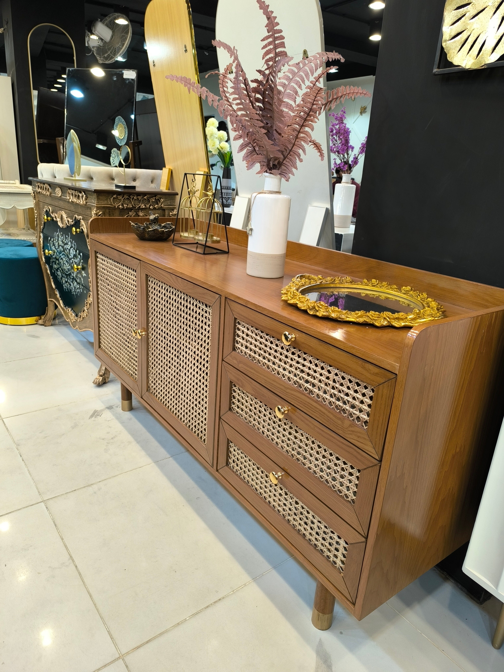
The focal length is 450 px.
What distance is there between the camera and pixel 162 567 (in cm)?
143

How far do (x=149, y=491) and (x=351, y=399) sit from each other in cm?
111

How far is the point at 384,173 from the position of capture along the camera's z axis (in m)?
1.54

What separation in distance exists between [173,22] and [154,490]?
2449 millimetres

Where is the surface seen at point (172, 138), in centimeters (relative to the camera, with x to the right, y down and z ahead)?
(-49, -122, 276)

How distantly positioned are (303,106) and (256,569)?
1.50m

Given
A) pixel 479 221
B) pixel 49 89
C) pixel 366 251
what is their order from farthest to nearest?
pixel 49 89 → pixel 366 251 → pixel 479 221

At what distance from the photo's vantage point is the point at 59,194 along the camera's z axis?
2.78 meters

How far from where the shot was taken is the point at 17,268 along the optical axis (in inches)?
126

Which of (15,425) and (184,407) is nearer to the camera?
(184,407)

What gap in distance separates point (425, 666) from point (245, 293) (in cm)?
111

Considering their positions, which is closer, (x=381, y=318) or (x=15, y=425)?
(x=381, y=318)

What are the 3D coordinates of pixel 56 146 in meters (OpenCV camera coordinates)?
(-2.58, -2.50, 5.91)

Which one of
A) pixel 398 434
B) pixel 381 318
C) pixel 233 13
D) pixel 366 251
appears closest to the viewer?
pixel 398 434

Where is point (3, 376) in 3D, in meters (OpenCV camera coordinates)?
(-1.44, 0.23, 2.59)

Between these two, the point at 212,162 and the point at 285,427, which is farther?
the point at 212,162

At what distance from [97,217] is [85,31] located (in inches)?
211

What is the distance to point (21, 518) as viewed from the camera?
1589 millimetres

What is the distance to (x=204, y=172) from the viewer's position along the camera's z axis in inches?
99.0

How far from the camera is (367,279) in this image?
1.56 metres

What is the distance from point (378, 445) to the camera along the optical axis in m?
0.94

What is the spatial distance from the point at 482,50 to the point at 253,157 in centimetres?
71

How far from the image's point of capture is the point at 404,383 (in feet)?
2.83
